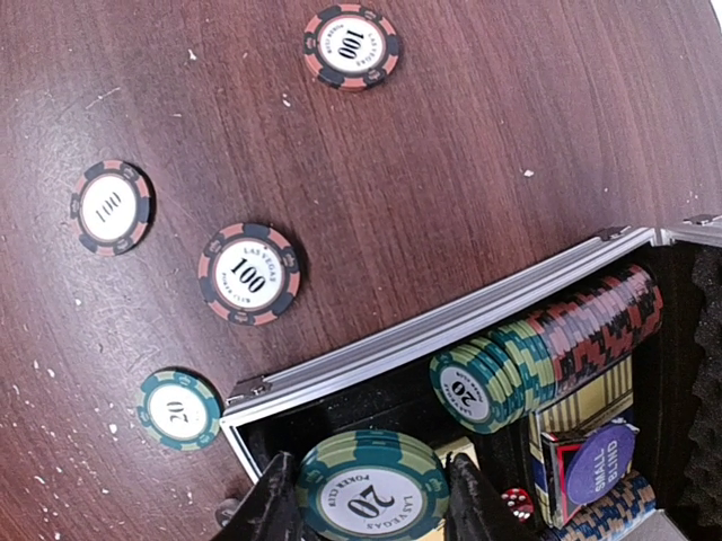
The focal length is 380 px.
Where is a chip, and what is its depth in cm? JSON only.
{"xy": [249, 271], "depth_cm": 14.2}
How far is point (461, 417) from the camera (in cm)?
14.9
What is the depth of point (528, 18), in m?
0.157
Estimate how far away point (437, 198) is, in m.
0.158
